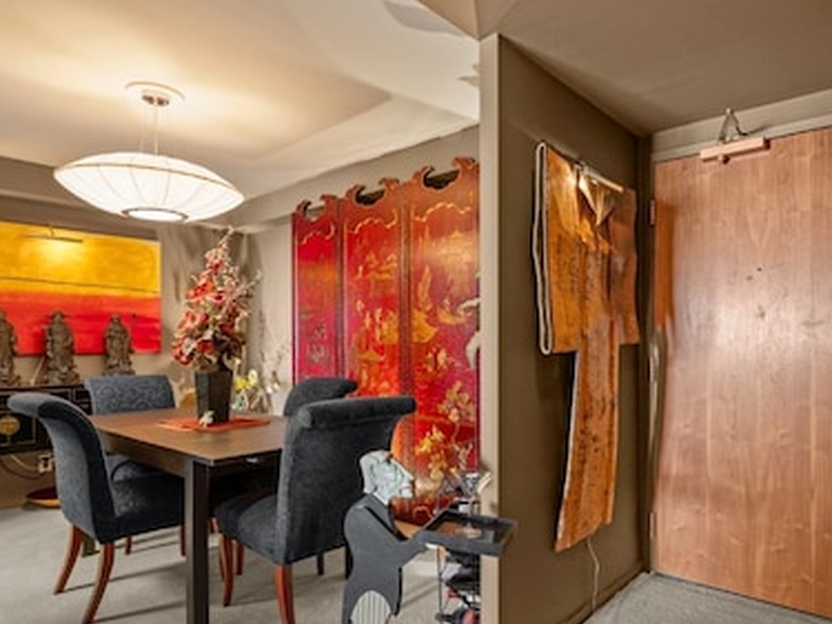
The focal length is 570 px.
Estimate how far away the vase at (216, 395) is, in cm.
290.4
